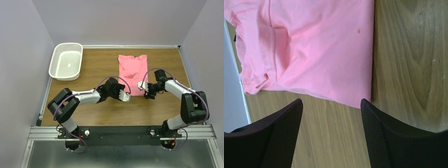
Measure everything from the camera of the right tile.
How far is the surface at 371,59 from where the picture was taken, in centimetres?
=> 16.4 centimetres.
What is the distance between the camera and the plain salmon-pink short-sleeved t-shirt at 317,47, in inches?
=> 8.4 inches.
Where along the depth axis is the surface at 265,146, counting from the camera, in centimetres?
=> 7.4 centimetres.
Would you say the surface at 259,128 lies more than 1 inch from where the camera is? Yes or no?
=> Yes.
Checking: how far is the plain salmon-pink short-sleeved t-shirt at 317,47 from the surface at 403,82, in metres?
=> 0.126 metres.
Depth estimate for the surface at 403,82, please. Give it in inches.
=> 5.7 inches.
